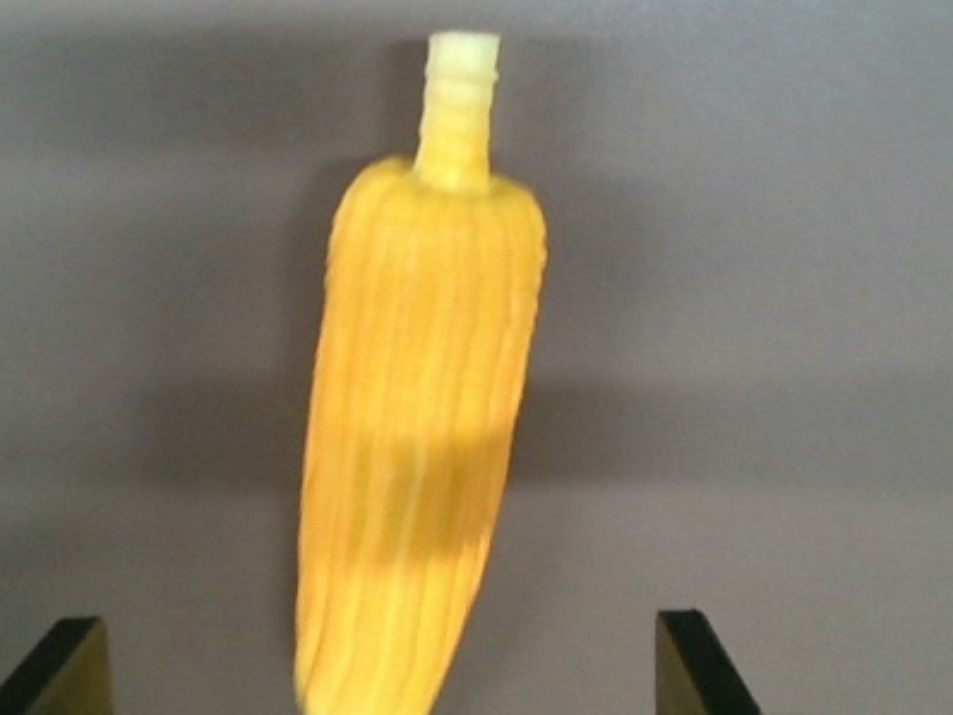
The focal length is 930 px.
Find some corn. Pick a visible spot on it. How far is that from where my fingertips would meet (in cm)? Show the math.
Where the fingertips would meet: at (386, 624), depth ~ 16.4 cm
Corn: at (438, 253), depth ~ 19.5 cm
Forward = object depth - fingertip depth = 19.5 - 16.4 = 3.1 cm
Right of the fingertips ~ 0.9 cm
Down from the fingertips ~ -6.7 cm
Total distance = sqrt(forward**2 + right**2 + down**2) = sqrt(3.1**2 + 0.9**2 + (-6.7)**2) = 7.4 cm
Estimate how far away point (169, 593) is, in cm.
26.6
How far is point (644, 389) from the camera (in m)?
0.24
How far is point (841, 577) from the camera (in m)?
0.26
